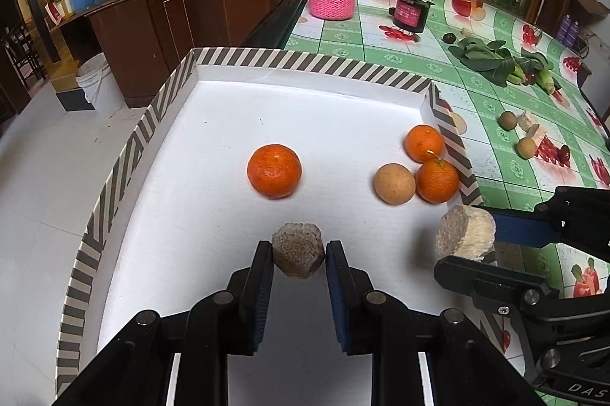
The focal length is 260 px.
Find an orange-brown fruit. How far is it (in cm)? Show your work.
Position in the image: (274, 168)
Edges: (250, 159), (298, 182)
Size in the image = sqrt((298 - 250)**2 + (182 - 159)**2) = 53 px
Actual size ~ 3.1 cm
Depth = focal length * actual size / size in the image = 260 * 3.1 / 53 = 15.2 cm
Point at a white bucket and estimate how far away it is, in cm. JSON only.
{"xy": [99, 84], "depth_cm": 117.0}
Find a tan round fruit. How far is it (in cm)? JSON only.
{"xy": [394, 181], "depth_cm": 15.3}
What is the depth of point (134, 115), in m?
1.333
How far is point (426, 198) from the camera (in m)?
0.162
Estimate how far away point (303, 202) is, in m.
0.163
